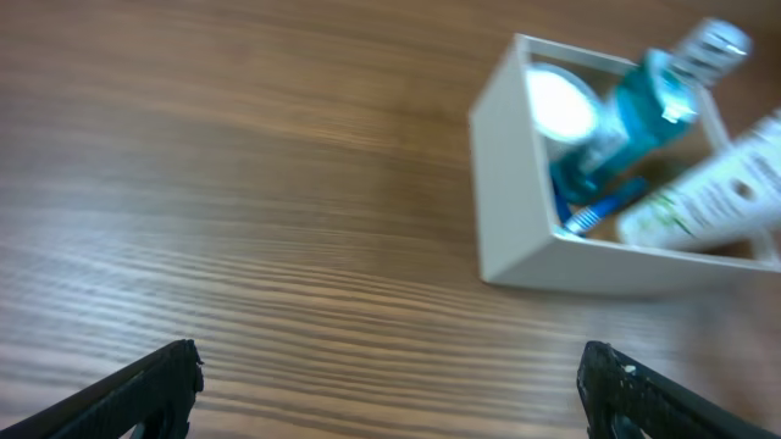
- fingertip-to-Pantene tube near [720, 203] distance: 30.0 centimeters
